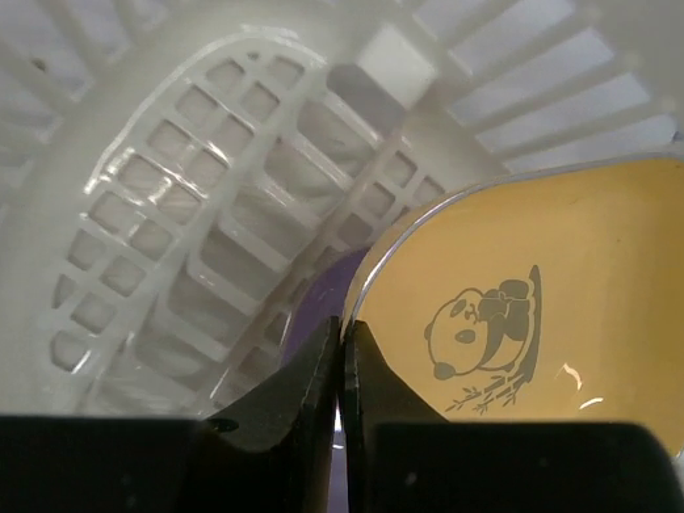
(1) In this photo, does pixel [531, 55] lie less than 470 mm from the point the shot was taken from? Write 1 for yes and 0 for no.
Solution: 1
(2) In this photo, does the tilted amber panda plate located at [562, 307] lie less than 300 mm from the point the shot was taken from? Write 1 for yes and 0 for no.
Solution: 1
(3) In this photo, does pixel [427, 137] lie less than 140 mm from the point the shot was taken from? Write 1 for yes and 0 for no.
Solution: 0
